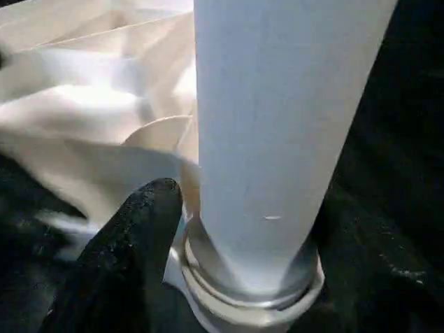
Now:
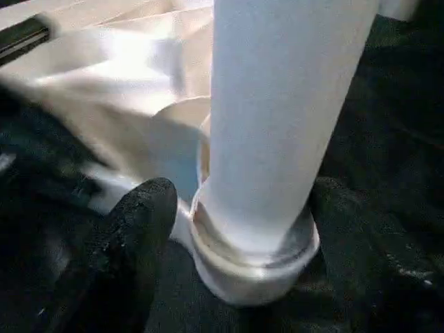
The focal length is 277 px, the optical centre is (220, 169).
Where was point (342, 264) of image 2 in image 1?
on the gripper
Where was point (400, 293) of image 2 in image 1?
on the gripper
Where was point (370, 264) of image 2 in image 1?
on the gripper
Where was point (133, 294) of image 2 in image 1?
on the gripper
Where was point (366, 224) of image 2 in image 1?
on the gripper
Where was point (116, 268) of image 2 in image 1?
on the gripper
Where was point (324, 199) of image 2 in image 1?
on the gripper
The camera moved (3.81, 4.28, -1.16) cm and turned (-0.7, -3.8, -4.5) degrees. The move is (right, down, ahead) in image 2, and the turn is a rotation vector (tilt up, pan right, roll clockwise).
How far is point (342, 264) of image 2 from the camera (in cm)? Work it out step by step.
Match in image 1: it moves with the camera, so can't triangulate
Depth ≈ 7.7 cm
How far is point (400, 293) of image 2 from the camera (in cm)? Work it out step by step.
Match in image 1: it moves with the camera, so can't triangulate
Depth ≈ 5.9 cm
